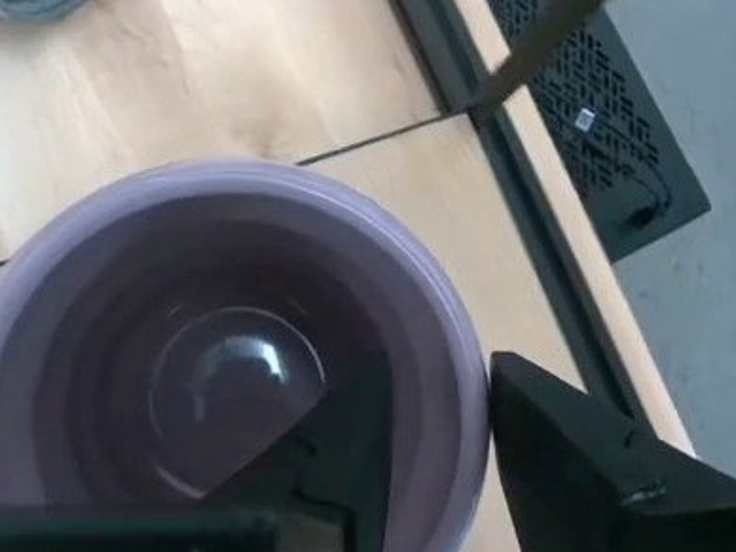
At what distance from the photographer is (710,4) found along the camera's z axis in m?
1.375

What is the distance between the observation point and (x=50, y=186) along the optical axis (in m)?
0.237

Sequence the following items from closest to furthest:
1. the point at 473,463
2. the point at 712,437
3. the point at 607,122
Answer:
the point at 473,463 < the point at 607,122 < the point at 712,437

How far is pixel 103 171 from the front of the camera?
242 mm

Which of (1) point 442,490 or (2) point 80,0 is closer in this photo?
(1) point 442,490

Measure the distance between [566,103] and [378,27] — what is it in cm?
35.5

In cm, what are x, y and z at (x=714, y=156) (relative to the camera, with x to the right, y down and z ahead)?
(74.8, -25.8, 130.4)

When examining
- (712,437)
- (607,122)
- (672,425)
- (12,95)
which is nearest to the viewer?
(12,95)

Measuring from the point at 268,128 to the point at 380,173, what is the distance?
67 mm

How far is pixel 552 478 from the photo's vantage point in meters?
0.075

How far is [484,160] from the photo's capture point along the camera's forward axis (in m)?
0.224

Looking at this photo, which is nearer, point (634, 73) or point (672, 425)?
point (672, 425)

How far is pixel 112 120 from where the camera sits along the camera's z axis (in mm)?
246

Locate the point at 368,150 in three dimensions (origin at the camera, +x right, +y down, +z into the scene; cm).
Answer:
(0.0, -4.4, 21.6)

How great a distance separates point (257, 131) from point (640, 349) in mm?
189

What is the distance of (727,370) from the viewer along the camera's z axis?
122.1 centimetres

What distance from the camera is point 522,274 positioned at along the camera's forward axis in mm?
219

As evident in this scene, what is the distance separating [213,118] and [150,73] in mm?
31

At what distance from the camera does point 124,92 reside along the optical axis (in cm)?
24.8

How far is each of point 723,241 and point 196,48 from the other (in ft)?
4.278

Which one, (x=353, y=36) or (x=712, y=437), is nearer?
(x=353, y=36)

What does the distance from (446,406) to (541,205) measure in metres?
0.169

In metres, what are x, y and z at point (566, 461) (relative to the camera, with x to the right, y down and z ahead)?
(0.023, 0.022, 0.071)
